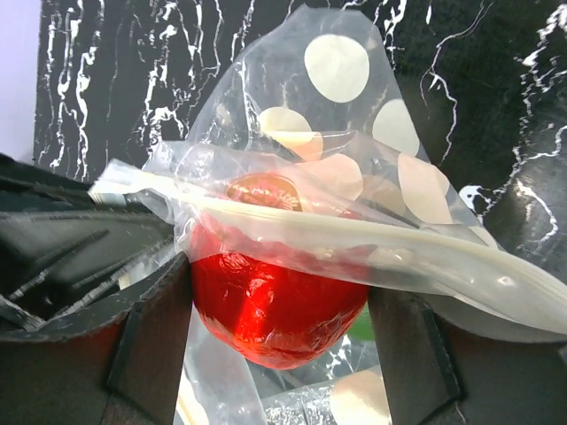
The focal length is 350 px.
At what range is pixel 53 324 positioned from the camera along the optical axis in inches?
3.04

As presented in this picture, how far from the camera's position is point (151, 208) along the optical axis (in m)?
0.163

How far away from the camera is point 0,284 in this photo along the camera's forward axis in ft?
0.480

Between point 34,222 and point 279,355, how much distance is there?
0.116 m

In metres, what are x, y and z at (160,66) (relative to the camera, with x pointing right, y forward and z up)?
(-0.126, 0.344, 0.149)

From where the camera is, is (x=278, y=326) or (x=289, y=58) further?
(x=289, y=58)

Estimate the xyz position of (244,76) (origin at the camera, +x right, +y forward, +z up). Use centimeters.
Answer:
(-3.6, 29.5, 11.9)

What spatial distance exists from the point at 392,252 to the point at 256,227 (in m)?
0.043

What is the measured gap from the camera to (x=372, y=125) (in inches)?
9.90

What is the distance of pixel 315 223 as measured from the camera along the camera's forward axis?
106 millimetres

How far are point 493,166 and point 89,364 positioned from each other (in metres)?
0.235

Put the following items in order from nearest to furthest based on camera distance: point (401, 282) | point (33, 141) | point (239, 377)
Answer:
point (401, 282)
point (239, 377)
point (33, 141)

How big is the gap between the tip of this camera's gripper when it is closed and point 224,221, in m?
0.043

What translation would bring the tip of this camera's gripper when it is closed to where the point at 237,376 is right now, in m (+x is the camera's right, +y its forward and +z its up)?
(-0.049, 0.210, -0.148)

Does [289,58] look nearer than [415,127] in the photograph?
No

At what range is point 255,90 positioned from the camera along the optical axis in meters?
0.293

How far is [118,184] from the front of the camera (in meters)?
0.160

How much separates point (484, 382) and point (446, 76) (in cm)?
21.2

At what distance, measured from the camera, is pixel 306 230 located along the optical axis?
0.106 meters

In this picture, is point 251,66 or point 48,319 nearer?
point 48,319

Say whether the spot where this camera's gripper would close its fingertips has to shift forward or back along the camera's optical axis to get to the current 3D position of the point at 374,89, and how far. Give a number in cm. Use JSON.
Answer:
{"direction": "forward", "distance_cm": 9.7}

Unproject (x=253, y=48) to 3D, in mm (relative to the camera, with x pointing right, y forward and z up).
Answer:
(-28, 287, 140)

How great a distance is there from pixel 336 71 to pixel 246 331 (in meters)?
0.211

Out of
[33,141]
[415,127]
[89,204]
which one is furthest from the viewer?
[33,141]

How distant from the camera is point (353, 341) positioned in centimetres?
28.9

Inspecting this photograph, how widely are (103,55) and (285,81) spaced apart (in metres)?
0.240

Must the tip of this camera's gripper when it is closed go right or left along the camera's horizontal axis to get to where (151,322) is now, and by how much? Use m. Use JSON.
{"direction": "left", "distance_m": 0.035}
